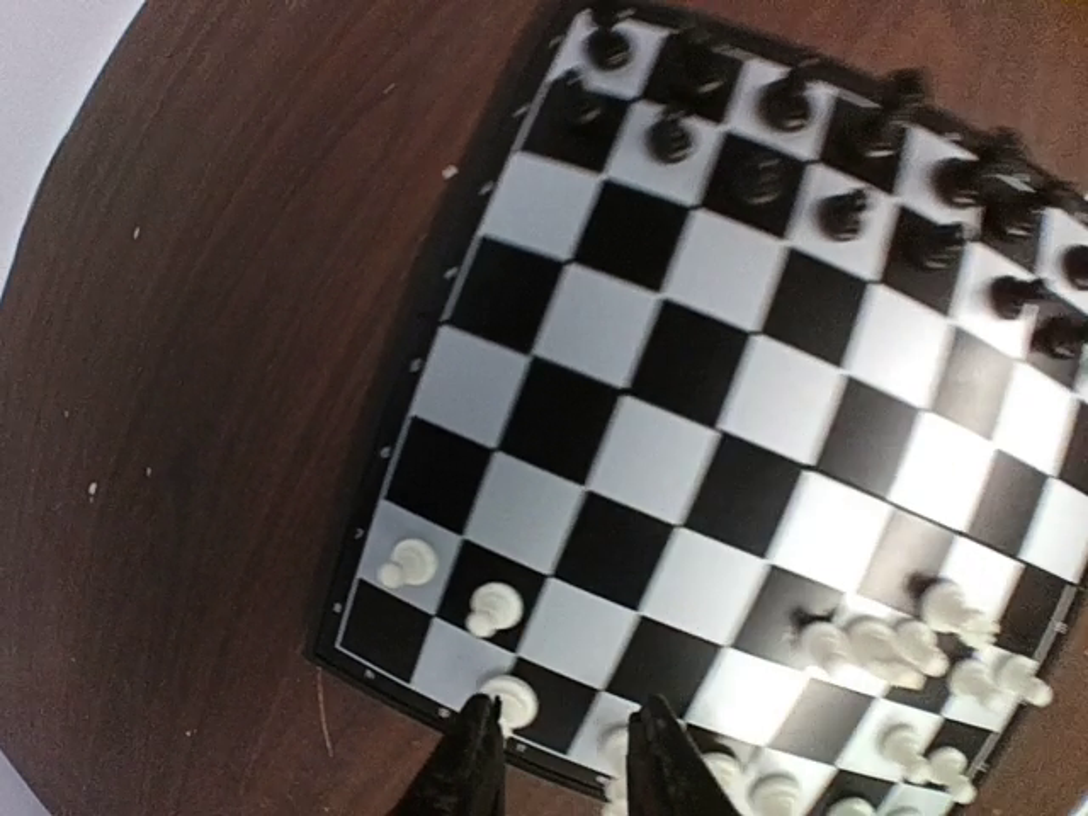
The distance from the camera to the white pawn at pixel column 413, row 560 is 18.5 centimeters.
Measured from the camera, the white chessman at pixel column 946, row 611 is 15.1 centimeters away.
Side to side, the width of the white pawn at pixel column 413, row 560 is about 1.6 centimeters.
